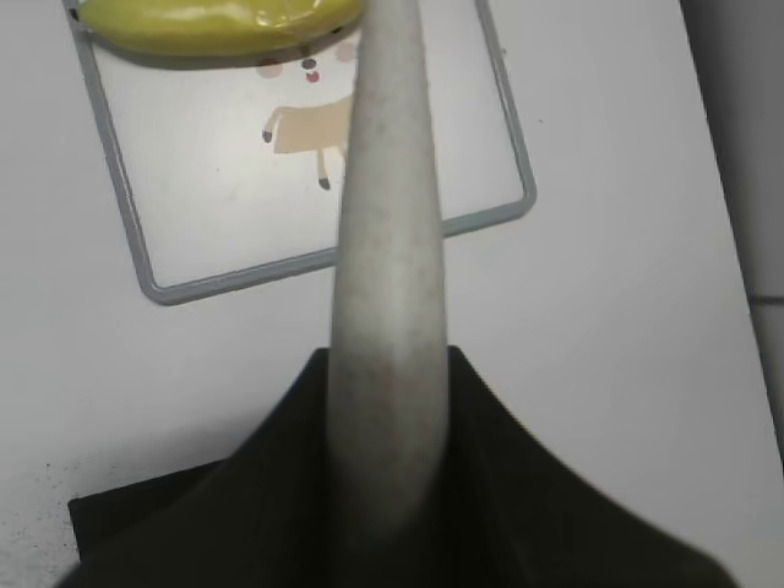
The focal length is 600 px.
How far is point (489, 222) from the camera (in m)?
0.339
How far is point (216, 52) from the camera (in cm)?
30.4
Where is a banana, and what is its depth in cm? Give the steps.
Location: (151, 27)
Opposite edges: (88, 28), (336, 28)
Size in the image = 336 - 88 = 248 px
Real size ≈ 11.9 cm
Distance from the camera = focal length × real size / size in the image = 600 × 11.9 / 248 = 28.8 cm
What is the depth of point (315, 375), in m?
0.110
